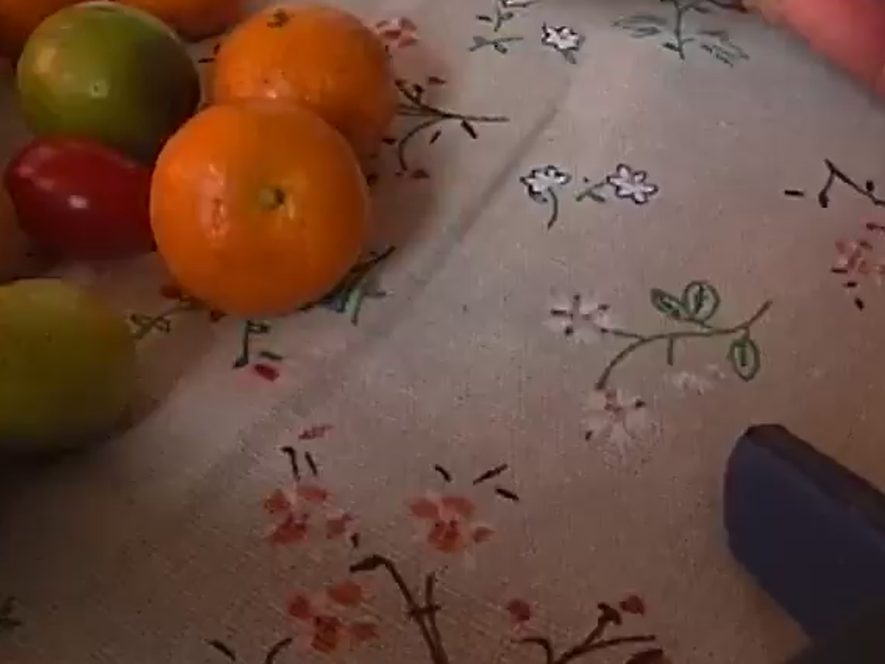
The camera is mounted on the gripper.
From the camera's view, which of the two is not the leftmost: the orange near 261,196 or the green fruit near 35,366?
the orange

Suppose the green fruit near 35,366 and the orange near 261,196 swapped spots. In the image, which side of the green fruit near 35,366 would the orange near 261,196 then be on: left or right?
left

